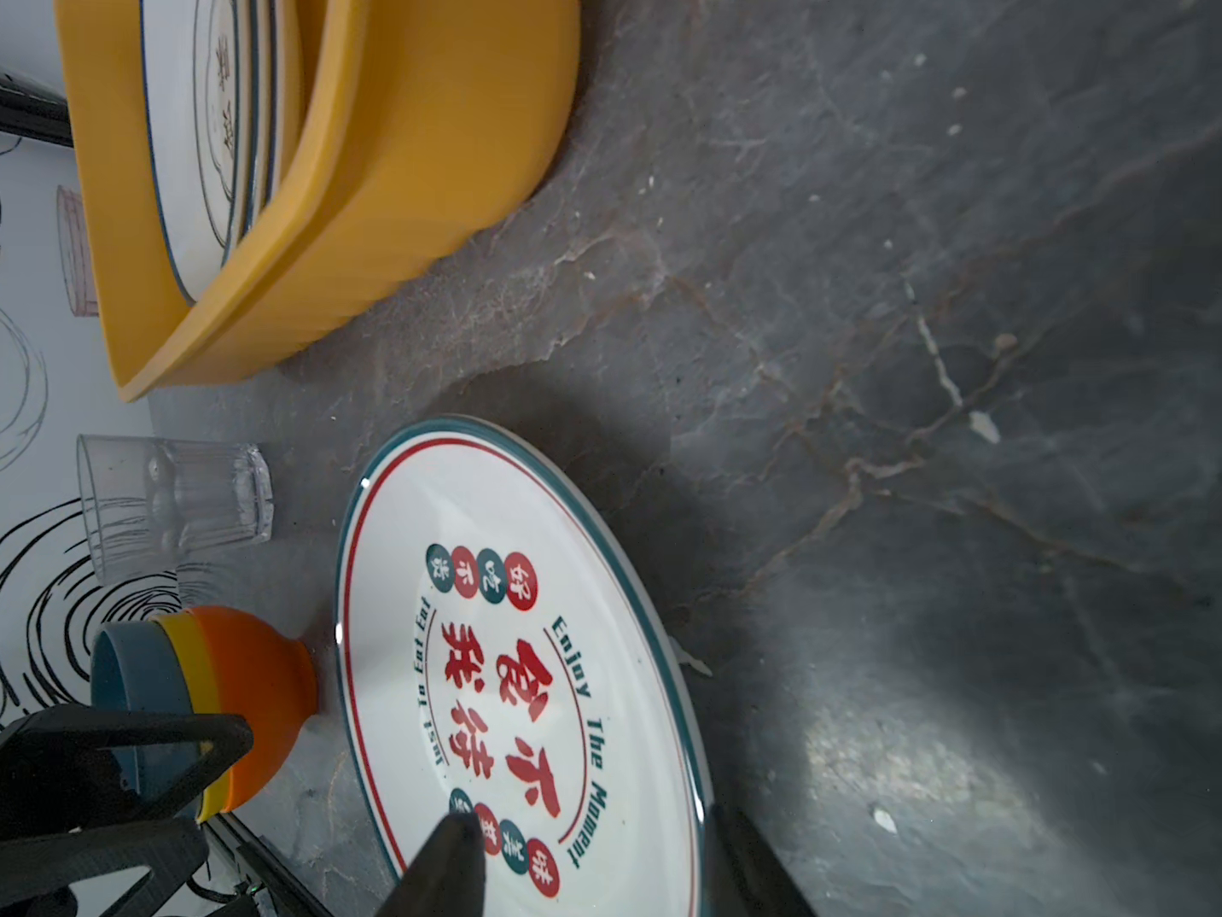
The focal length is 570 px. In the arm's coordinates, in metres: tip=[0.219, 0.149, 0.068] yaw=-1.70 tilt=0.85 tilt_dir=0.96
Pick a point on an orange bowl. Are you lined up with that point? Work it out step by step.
Orange bowl: at (259, 663)
Spot straight below the gripper: (764, 712)
Gap right in the image ≈ -0.290 m
Gap up in the image ≈ -0.056 m (measured in the arm's xy plane; from this camera angle, the point appears above the landing spot)
Image right, in the arm's axes = (cos(yaw), sin(yaw)) = (cos(-1.70), sin(-1.70)) = (-0.129, -0.992)
Image up, in the arm's axes = (-sin(yaw), cos(yaw)) = (0.992, -0.129)
Move = gap right · image right + gap up · image up = -0.290 · (-0.129, -0.992) + (-0.056) · (0.992, -0.129) = (-0.018, 0.295) m
Target = tip + move = (0.219, 0.149) + (-0.018, 0.295) = (0.201, 0.444) m
Distance to move = √((-0.018)² + 0.295²) = 0.296 m
Lined up (within 0.02 m)? 0.296 ≥ 0.02, so no
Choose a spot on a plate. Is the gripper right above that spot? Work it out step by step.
Plate: at (515, 698)
Spot straight below the gripper: (764, 712)
Gap right in the image ≈ -0.089 m
Gap up in the image ≈ -0.022 m (measured in the arm's xy plane; from this camera angle, the point appears above the landing spot)
Image right, in the arm's axes = (cos(yaw), sin(yaw)) = (cos(-1.70), sin(-1.70)) = (-0.129, -0.992)
Image up, in the arm's axes = (-sin(yaw), cos(yaw)) = (0.992, -0.129)
Move = gap right · image right + gap up · image up = -0.089 · (-0.129, -0.992) + (-0.022) · (0.992, -0.129) = (-0.010, 0.091) m
Target = tip + move = (0.219, 0.149) + (-0.010, 0.091) = (0.209, 0.240) m
Distance to move = √((-0.010)² + 0.091²) = 0.092 m
Lined up (within 0.02 m)? 0.092 ≥ 0.02, so no
